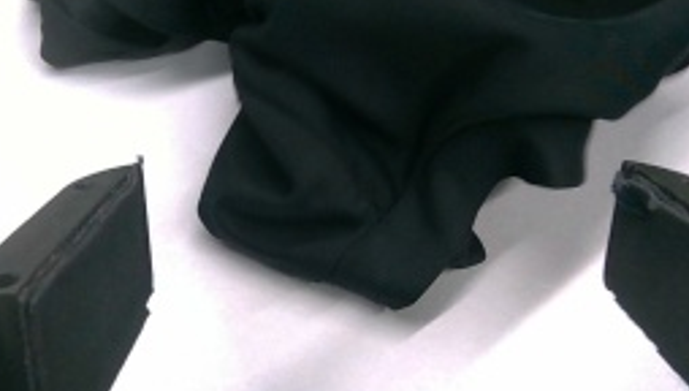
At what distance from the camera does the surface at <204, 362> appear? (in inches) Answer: Its depth is about 6.0 in.
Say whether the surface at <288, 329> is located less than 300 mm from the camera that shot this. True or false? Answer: true
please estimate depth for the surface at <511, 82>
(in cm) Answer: I'd say 14.6 cm.
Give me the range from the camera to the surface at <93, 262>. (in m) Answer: The surface at <93, 262> sits about 0.074 m away.
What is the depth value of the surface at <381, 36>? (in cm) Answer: The surface at <381, 36> sits about 14.9 cm away.
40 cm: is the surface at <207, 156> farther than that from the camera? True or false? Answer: false
